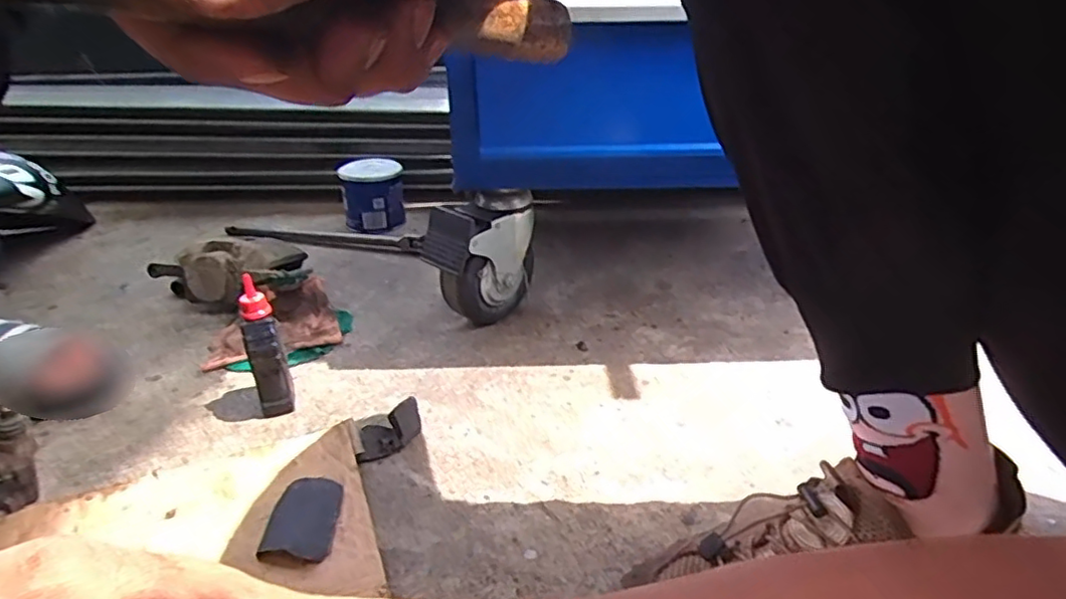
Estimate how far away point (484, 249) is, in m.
0.716
